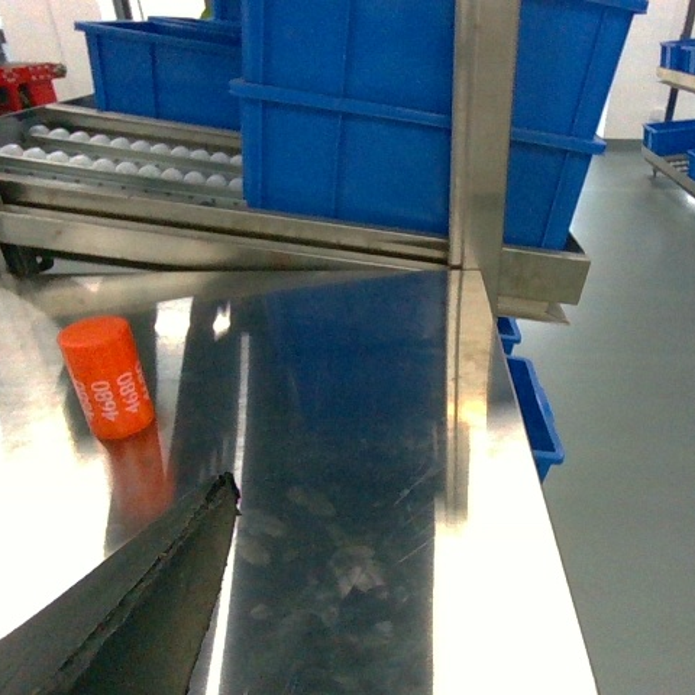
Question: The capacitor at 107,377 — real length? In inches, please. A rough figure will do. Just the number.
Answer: 4

